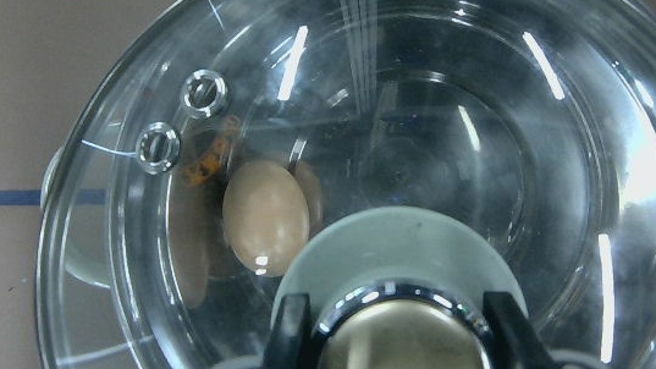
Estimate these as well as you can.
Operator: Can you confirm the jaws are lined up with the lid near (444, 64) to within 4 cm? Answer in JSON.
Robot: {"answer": false}
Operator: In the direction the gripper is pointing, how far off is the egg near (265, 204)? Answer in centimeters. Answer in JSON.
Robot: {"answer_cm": 11.8}
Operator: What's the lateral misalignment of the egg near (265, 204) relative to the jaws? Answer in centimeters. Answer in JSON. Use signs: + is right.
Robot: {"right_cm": -5.5}
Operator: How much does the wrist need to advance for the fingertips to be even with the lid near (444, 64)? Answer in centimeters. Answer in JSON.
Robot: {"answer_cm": 13.4}
